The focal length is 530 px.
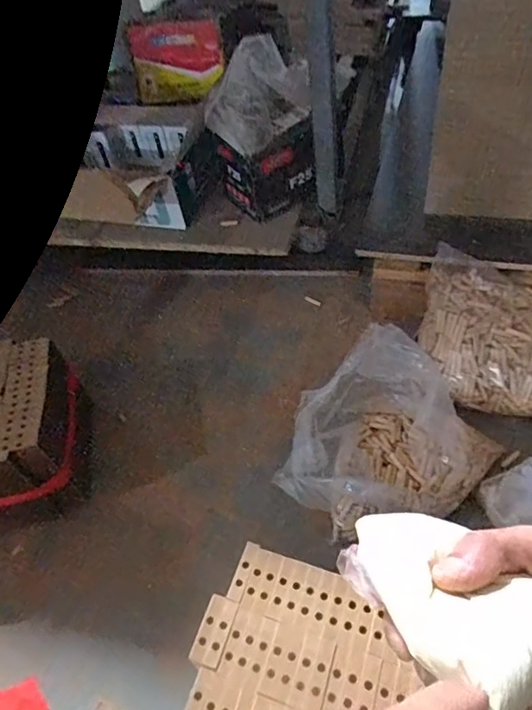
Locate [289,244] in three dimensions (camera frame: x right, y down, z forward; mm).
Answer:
(50, -232, 1104)

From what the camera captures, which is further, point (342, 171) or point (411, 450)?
point (342, 171)

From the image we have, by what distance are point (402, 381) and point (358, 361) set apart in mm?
68

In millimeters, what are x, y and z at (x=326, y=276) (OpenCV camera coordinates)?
(133, -170, 1145)

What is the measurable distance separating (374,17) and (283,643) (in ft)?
4.86

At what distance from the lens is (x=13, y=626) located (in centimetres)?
74.8

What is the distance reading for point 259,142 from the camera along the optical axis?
2.944 feet

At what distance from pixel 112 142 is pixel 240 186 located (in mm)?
341

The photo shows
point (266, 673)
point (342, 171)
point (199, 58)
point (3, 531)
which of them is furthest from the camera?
point (199, 58)

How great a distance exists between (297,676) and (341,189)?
860 millimetres

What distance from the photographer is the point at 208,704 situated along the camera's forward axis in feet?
1.65

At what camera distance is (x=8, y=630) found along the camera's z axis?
744 mm

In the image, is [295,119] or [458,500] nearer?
[458,500]

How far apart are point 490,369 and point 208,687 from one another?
0.59m

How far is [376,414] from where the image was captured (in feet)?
2.78

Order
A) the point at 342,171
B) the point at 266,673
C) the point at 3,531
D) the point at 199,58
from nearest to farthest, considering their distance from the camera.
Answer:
the point at 266,673
the point at 3,531
the point at 342,171
the point at 199,58

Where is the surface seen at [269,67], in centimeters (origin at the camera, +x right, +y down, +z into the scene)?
(0.5, -46.5, 85.0)

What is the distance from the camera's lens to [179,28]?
122.8cm

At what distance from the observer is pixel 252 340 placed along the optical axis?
1.10 m

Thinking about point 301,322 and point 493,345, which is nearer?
point 493,345

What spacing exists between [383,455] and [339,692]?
1.184 ft

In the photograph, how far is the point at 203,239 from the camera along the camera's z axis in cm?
107.9

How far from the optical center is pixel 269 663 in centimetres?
51.4
